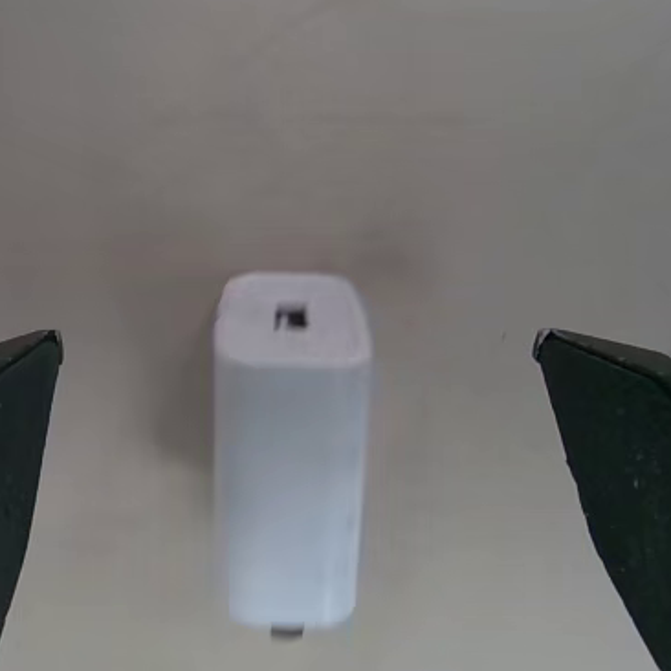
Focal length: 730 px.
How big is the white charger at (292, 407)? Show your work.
Real span ≈ 5.8 cm
Endpoints: (292, 274), (292, 631)
Span in pixels = 631 - 274 = 357 px
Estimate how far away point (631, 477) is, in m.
0.080
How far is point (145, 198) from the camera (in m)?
0.125
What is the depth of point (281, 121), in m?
0.120
